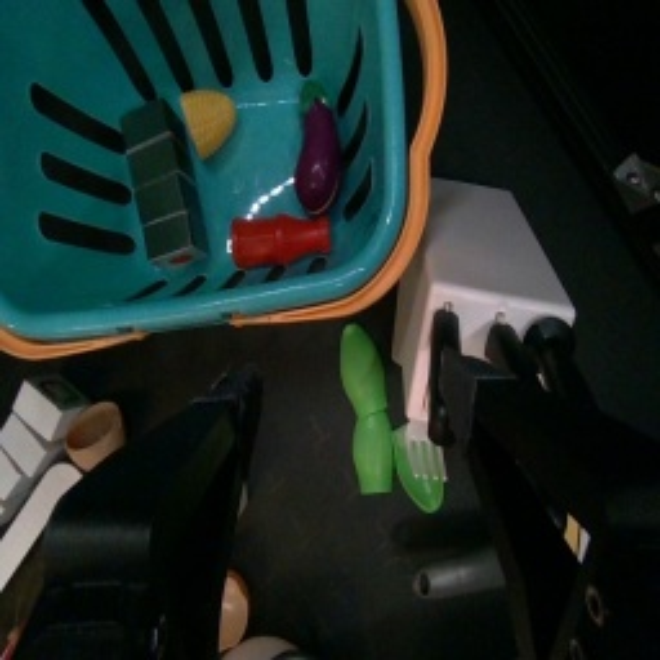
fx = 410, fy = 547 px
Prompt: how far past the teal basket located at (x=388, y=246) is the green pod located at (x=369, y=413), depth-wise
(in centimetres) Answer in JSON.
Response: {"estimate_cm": 11.9}

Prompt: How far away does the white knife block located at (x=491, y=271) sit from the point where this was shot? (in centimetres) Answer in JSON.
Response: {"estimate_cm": 21.2}

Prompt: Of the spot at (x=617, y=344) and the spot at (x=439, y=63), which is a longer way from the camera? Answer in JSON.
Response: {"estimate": "spot at (x=617, y=344)"}

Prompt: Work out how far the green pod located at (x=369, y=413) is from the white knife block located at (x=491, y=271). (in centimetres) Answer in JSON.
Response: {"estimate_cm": 14.5}

